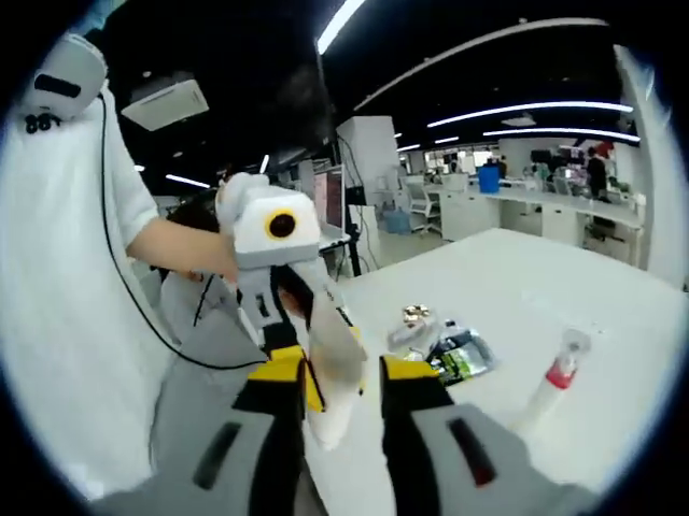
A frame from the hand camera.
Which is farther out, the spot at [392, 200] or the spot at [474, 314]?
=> the spot at [392, 200]
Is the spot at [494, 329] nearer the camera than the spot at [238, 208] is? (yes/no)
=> no
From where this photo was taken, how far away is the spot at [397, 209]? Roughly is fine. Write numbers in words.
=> three hundred ninety centimetres
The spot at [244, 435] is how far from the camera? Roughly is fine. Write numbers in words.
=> five centimetres
